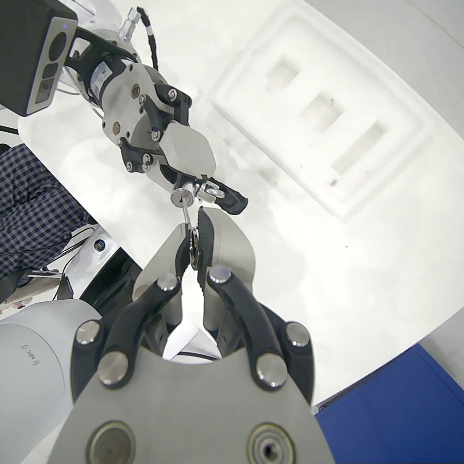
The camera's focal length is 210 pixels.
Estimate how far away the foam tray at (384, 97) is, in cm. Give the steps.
Real span ≈ 22.9 cm
Edge pixels: (275, 162), (372, 54)
Apparent span = √((372 − 275)² + (162 − 54)²) = 145 px
Depth = focal length × real span / apparent span = 210 × 22.9 / 145 = 33.2 cm
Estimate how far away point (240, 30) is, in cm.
36.6
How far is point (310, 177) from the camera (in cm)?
35.2
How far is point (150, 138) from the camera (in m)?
0.198
